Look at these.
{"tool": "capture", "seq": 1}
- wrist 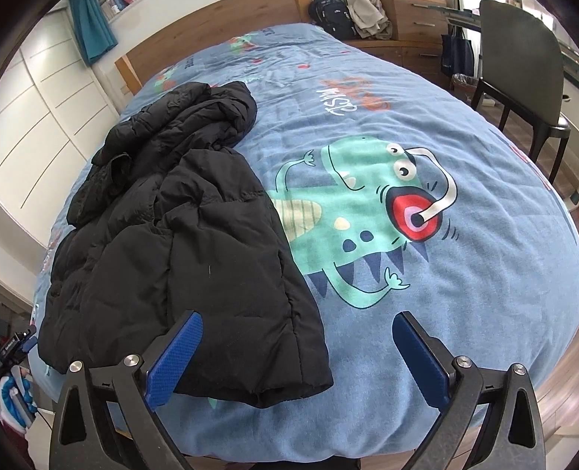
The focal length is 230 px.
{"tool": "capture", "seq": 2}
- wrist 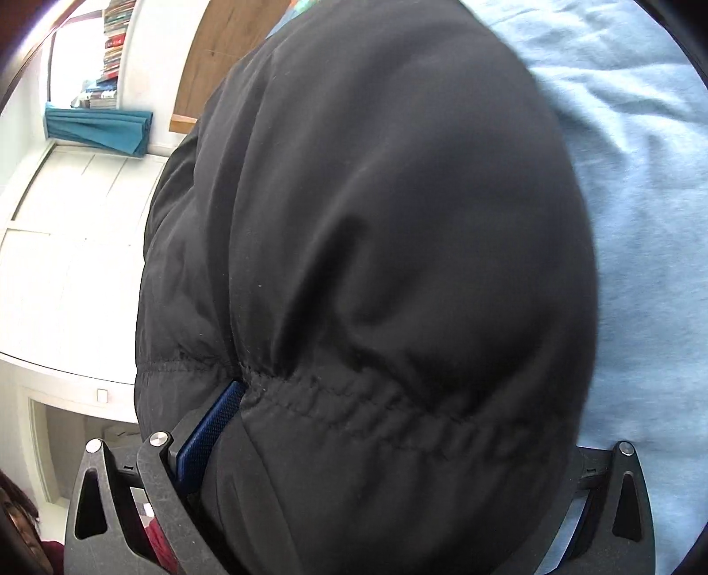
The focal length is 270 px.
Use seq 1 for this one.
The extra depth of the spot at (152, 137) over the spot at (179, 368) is twenty-five centimetres.
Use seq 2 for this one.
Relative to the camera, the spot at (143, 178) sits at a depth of one hundred sixteen centimetres.
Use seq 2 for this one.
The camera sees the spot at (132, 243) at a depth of one hundred five centimetres.
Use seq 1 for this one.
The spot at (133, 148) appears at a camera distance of thirty-two centimetres.
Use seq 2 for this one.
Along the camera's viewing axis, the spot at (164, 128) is one hundred nine centimetres out.
